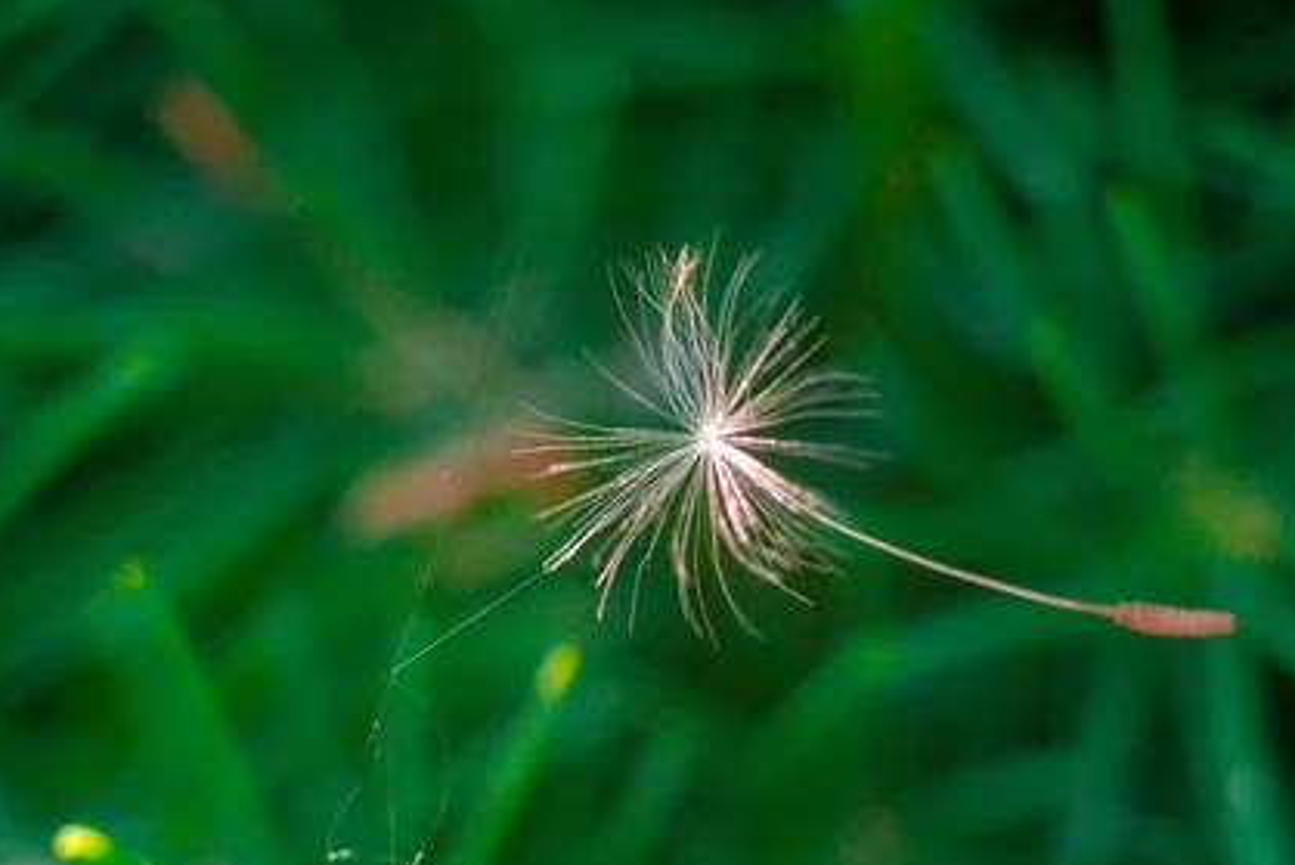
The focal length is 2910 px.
Query: Could you tell me how long the dandelion seed is in the real world?
Result: 1.5 centimeters
Query: Estimate the dandelion seed's real width, not how big it looks in the image.
Result: 0.7 centimeters
